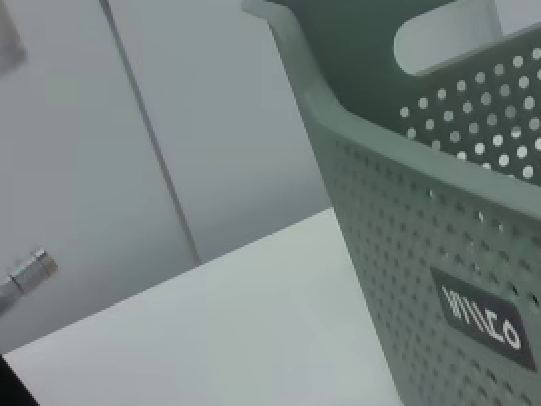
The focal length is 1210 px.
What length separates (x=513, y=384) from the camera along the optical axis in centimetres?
37.1

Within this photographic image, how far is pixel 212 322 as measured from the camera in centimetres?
69.1

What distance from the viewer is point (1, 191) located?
2.522 ft

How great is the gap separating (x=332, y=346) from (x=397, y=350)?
133 millimetres

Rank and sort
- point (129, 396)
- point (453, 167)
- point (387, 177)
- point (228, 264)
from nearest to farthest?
point (453, 167) < point (387, 177) < point (129, 396) < point (228, 264)

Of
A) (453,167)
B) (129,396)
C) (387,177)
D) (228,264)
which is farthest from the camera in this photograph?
(228,264)

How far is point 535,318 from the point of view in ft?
1.101

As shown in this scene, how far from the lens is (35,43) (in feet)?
2.459

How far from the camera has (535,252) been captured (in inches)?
12.46

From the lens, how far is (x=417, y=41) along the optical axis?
2.737 feet

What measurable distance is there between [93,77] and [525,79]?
311mm

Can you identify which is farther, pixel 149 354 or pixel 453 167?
pixel 149 354

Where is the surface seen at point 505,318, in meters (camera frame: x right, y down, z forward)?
(0.068, 0.034, 0.356)

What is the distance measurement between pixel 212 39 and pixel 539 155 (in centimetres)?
28.4

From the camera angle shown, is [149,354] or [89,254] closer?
[149,354]

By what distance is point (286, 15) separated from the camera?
439mm

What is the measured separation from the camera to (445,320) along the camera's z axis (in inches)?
16.08

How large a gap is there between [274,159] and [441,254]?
44.3cm

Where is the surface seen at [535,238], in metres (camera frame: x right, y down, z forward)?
(0.068, 0.009, 0.313)

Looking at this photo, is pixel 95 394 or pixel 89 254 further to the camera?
pixel 89 254

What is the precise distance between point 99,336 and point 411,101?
27.7 centimetres

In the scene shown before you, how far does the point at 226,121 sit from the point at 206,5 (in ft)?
0.259

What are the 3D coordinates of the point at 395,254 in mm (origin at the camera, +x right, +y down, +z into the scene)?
(44, 18, 427)
